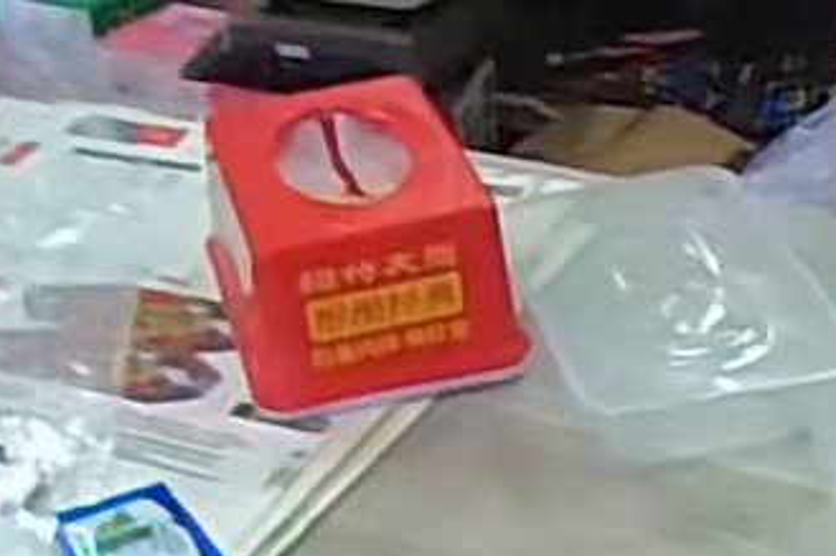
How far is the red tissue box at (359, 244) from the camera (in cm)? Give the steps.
Opposite edges: (363, 79), (361, 405)
Real size ≈ 13.5 cm
Apparent size = √((363 − 361)² + (405 − 79)²) = 326 px
Focal length ≈ 1590 px
Distance = focal length × real size / apparent size = 1590 × 13.5 / 326 = 65.8 cm
